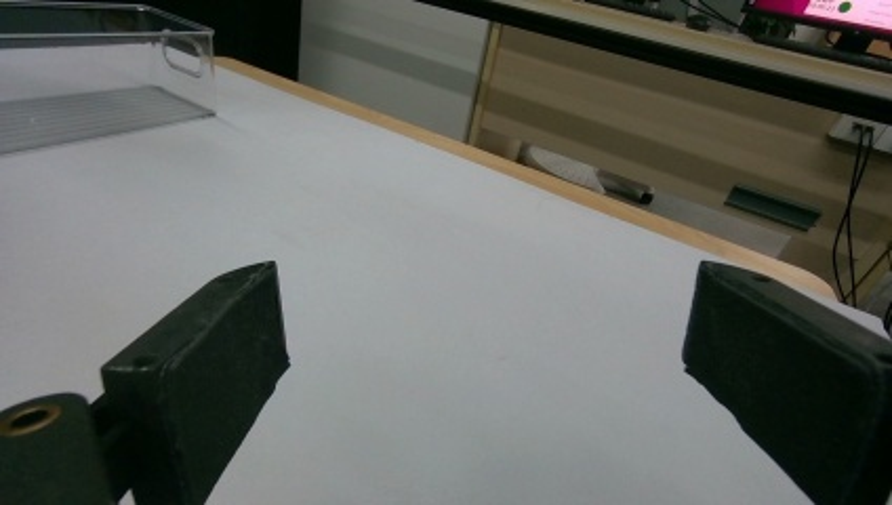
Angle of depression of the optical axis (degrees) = 32
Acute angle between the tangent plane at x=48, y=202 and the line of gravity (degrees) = 90
